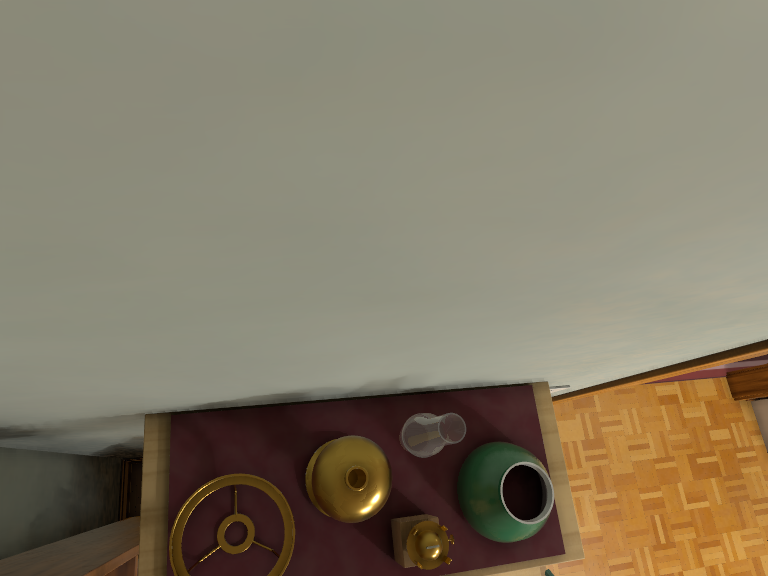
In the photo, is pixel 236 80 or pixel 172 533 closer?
pixel 236 80

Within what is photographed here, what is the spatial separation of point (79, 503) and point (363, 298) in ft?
5.007

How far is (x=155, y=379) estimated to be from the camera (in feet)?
1.784

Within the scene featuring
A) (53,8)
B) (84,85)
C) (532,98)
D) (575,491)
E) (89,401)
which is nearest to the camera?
(53,8)

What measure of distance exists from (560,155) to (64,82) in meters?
0.171

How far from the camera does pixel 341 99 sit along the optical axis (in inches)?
6.21

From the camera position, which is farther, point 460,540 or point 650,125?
point 460,540

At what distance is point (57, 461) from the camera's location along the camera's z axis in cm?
131.1

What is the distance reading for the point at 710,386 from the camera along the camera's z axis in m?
2.625

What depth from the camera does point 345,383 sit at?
71.6 cm

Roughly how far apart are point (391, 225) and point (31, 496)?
132.5 centimetres

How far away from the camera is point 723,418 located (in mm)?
2578

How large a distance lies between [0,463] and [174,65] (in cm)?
122.3

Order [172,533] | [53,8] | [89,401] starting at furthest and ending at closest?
1. [172,533]
2. [89,401]
3. [53,8]

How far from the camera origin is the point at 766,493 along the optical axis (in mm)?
2486

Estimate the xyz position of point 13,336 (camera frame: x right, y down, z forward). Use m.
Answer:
(-0.255, 0.033, 0.349)

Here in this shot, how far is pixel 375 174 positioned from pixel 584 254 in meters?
0.173

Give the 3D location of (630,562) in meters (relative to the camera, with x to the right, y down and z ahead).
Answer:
(1.086, 1.210, 2.231)

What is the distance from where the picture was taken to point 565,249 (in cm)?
30.3

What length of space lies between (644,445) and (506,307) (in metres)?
2.439

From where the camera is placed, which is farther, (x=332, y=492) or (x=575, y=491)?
(x=575, y=491)

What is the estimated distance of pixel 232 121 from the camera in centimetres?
16.2

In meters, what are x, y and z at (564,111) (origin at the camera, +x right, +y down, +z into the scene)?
(0.063, -0.061, 0.175)
